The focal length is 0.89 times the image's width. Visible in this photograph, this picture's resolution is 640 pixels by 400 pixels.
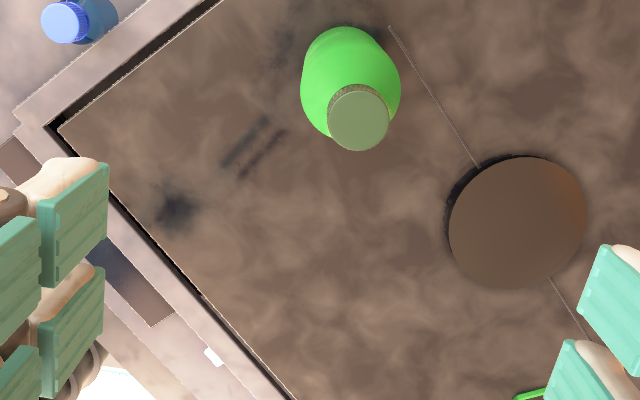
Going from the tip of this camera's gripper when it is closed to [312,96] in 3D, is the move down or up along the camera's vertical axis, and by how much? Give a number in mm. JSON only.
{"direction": "up", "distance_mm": 84}

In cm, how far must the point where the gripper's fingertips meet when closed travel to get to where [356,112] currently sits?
15.7

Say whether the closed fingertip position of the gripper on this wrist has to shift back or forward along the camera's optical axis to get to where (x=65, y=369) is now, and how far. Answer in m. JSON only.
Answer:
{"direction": "back", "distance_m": 0.019}

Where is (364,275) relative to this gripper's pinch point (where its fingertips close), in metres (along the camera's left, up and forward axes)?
(-0.034, -0.046, 0.373)

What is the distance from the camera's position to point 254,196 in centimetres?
49.4

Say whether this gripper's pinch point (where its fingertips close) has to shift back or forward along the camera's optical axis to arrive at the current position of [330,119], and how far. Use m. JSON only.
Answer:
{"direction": "forward", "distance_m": 0.143}

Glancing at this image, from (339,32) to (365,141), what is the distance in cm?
13.9

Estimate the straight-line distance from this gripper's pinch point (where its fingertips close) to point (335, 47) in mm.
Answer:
229

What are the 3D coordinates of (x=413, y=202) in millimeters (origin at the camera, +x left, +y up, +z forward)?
(-81, -2, 494)

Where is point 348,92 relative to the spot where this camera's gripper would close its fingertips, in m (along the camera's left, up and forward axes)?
(-0.008, 0.076, 0.138)

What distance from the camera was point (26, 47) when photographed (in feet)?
1.567

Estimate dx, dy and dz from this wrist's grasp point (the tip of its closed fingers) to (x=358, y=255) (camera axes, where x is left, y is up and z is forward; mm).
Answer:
(-29, -27, 365)

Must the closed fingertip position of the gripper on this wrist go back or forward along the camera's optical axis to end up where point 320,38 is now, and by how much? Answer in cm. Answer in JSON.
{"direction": "forward", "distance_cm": 27.1}

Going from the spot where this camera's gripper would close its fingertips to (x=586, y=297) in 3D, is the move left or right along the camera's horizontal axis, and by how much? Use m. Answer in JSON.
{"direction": "right", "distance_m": 0.061}

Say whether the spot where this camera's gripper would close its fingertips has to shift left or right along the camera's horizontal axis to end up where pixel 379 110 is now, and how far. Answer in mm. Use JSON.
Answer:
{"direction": "right", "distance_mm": 24}

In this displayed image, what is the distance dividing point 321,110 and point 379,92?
35 mm

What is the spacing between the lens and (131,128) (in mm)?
474

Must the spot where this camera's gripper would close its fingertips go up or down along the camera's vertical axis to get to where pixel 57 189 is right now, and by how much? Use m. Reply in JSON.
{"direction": "up", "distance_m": 0.025}

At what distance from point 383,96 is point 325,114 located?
35 millimetres

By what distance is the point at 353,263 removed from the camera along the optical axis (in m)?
0.515
